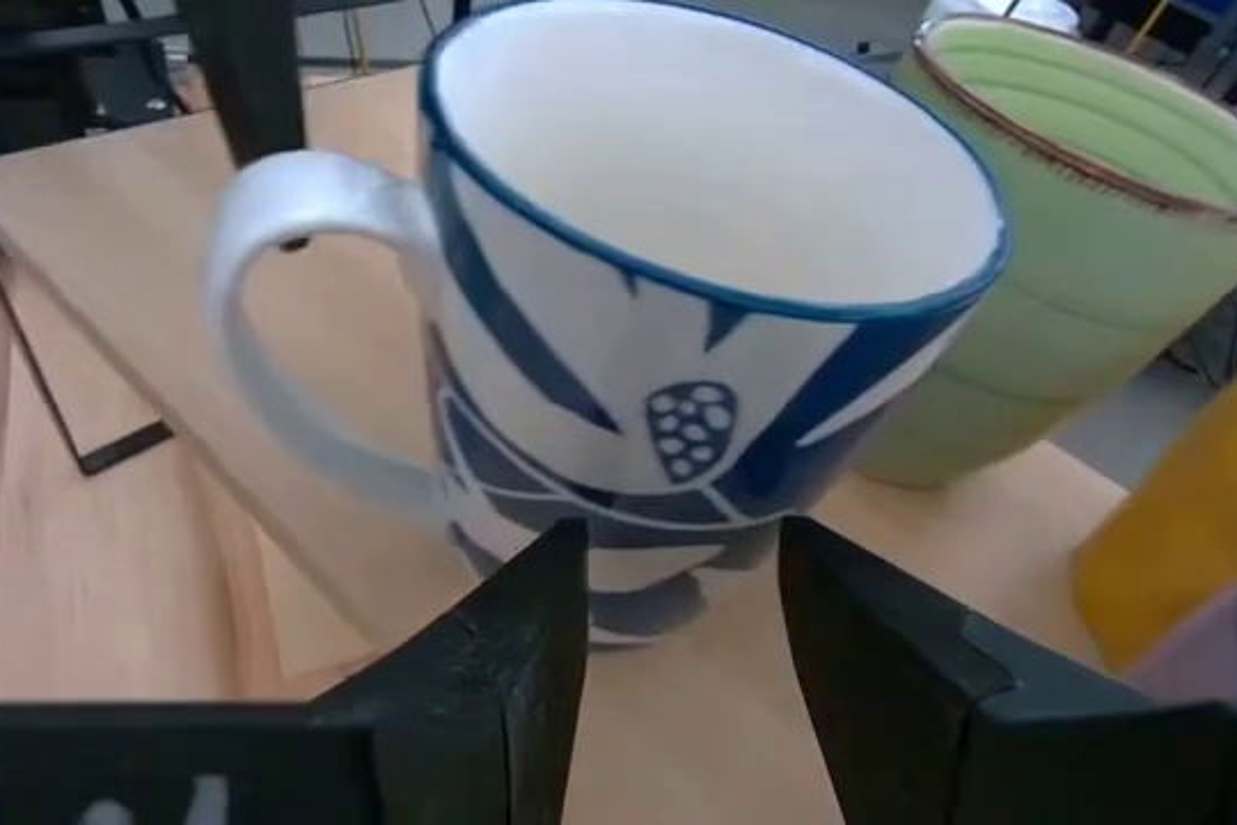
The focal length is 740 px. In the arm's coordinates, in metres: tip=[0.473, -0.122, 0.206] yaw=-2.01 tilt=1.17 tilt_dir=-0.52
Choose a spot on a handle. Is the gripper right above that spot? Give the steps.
Handle: pixel (303, 193)
Where the gripper would land: (695, 544)
Gap right in the image ≈ -0.059 m
Gap up in the image ≈ 0.022 m
Image right, in the arm's axes = (cos(yaw), sin(yaw)) = (cos(-2.01), sin(-2.01)) = (-0.425, -0.905)
Image up, in the arm's axes = (-sin(yaw), cos(yaw)) = (0.905, -0.425)
Move = gap right * image right + gap up * image up = -0.059 * (-0.425, -0.905) + 0.022 * (0.905, -0.425) = (0.045, 0.044) m
Target = tip + move = (0.473, -0.122) + (0.045, 0.044) = (0.518, -0.078) m
Distance to move = sqrt(0.045^2 + 0.044^2) = 0.063 m
Lined up (within 0.02 m)? 0.063 >= 0.02, so no
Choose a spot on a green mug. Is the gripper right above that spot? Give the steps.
Green mug: pixel (1160, 193)
Where the gripper would land: (695, 544)
Gap right in the image ≈ 0.078 m
Gap up in the image ≈ 0.057 m
Image right, in the arm's axes = (cos(yaw), sin(yaw)) = (cos(-2.01), sin(-2.01)) = (-0.425, -0.905)
Image up, in the arm's axes = (-sin(yaw), cos(yaw)) = (0.905, -0.425)
Move = gap right * image right + gap up * image up = 0.078 * (-0.425, -0.905) + 0.057 * (0.905, -0.425) = (0.018, -0.095) m
Target = tip + move = (0.473, -0.122) + (0.018, -0.095) = (0.491, -0.217) m
Distance to move = sqrt(0.018^2 + (-0.095)^2) = 0.097 m
Lined up (within 0.02 m)? 0.097 >= 0.02, so no
